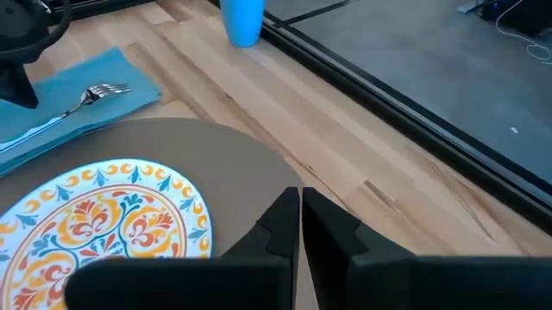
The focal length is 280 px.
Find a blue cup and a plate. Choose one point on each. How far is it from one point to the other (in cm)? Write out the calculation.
Blue cup: pixel (240, 13), depth ≈ 44.8 cm
Plate: pixel (122, 207), depth ≈ 28.1 cm
Difference in the image plane ≈ 30.1 cm
Depth difference = 44.8 − 28.1 = 16.7 cm
Total distance = √(difference in the image plane² + depth difference²) = √(30.1² + 16.7²) = 34.4 cm
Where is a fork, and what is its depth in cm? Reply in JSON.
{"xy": [102, 90], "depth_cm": 39.1}
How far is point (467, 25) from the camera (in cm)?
247.2
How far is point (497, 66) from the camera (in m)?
2.064
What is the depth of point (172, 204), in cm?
28.5
